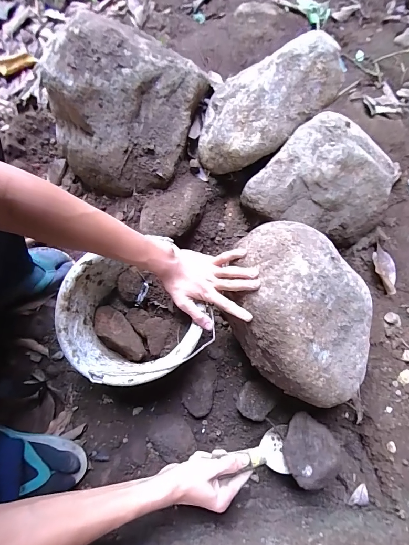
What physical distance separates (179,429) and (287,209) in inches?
17.60

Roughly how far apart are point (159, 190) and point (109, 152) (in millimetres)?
118

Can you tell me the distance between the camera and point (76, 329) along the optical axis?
1.684 feet

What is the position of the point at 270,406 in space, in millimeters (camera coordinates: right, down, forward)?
(125, 255, 571)

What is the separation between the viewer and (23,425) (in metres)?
0.550

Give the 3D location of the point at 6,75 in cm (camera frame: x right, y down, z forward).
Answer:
(-52.8, -52.2, 82.3)

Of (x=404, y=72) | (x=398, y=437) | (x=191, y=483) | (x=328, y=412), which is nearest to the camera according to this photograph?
(x=191, y=483)

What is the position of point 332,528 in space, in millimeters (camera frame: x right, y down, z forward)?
(194, 389, 453)

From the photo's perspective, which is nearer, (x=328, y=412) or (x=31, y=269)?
(x=328, y=412)

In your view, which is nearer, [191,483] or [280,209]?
[191,483]

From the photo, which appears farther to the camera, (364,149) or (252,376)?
(252,376)

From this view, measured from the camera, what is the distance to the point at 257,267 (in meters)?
0.451

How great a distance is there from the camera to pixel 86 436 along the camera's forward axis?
0.567m

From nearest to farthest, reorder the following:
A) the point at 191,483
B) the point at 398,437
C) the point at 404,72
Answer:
the point at 191,483 → the point at 398,437 → the point at 404,72

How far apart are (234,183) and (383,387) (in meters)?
0.486

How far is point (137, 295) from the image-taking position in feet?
1.944

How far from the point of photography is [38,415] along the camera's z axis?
0.564m

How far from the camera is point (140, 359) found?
0.574 meters

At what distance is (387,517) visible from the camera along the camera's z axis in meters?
0.462

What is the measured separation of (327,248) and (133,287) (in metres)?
0.354

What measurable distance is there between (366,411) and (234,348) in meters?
0.255

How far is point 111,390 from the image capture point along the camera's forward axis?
62.0cm

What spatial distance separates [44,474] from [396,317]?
67.2 cm
